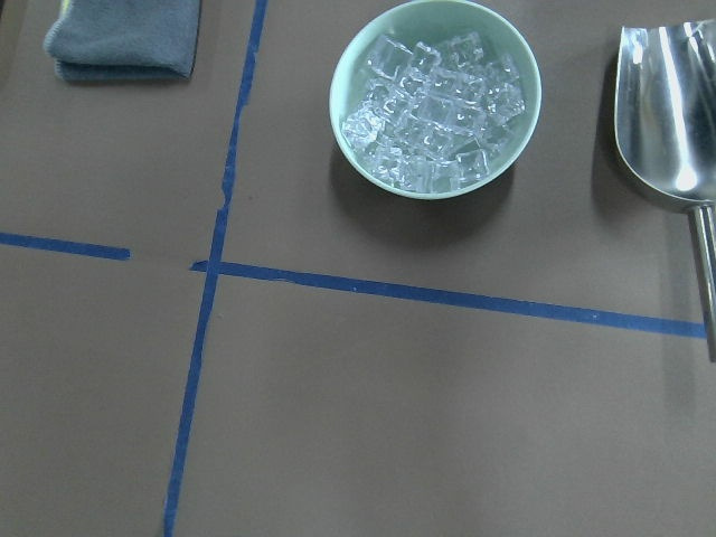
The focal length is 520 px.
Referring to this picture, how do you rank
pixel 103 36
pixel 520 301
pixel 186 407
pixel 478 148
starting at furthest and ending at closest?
pixel 103 36 > pixel 186 407 > pixel 520 301 > pixel 478 148

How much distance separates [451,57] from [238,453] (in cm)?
32.5

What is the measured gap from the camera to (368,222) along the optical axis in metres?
0.391

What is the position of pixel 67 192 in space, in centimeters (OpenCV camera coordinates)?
(-24.3, -6.2, 43.0)

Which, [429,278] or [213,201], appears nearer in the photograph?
[429,278]

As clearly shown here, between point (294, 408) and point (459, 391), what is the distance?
0.121 metres

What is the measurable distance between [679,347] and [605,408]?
0.213 ft

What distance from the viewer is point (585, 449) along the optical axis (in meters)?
0.352

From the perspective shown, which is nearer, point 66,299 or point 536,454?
point 536,454

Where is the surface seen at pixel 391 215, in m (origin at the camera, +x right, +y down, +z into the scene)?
(0.024, -0.039, 0.390)

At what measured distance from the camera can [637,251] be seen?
0.361 metres

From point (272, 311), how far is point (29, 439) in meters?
0.223

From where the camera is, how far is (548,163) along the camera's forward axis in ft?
1.238

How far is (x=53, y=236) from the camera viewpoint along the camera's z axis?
1.404ft

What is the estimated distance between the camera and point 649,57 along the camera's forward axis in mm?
359

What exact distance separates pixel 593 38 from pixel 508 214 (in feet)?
0.479

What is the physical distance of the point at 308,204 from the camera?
1.311ft

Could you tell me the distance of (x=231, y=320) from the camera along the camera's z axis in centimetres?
39.8

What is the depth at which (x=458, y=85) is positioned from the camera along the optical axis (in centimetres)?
35.5

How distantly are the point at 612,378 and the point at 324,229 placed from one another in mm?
229

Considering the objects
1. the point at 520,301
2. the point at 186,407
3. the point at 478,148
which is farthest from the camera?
the point at 186,407

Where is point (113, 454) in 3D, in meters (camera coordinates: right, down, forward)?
(-0.190, 0.145, 0.400)
